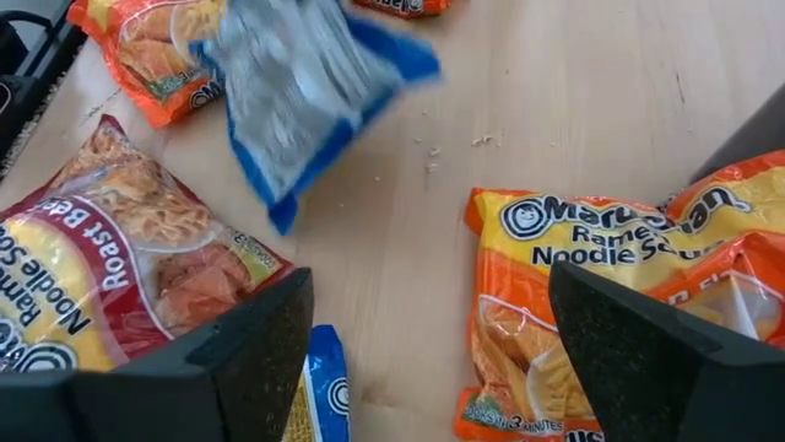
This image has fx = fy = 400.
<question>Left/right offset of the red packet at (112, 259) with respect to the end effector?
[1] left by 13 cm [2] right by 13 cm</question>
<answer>1</answer>
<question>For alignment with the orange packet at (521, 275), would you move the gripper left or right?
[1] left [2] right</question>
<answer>2</answer>
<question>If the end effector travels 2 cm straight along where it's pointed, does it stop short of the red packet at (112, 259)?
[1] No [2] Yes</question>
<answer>2</answer>
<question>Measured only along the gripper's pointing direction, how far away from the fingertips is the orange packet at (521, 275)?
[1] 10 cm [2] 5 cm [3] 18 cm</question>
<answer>2</answer>
